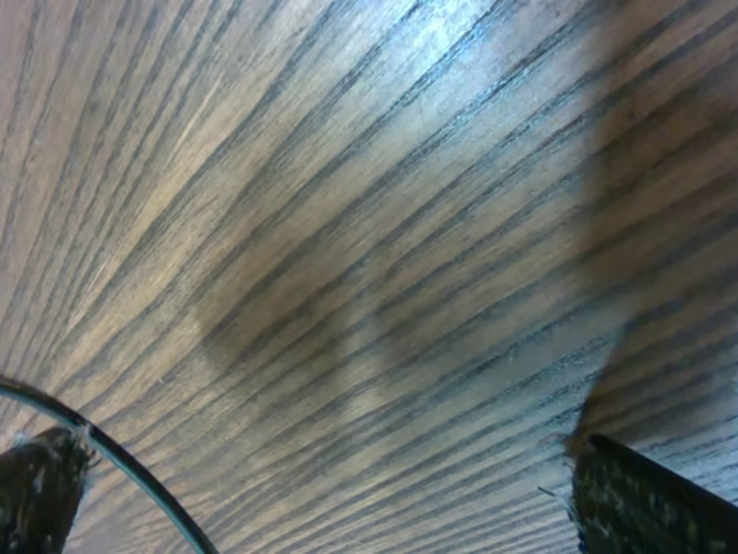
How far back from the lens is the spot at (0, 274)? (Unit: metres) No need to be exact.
0.14
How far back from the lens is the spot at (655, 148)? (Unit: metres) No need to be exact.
0.08
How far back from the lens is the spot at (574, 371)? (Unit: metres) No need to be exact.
0.10
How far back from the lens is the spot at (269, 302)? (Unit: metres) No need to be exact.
0.11
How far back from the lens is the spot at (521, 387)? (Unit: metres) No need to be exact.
0.10
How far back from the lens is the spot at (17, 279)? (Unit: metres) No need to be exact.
0.14
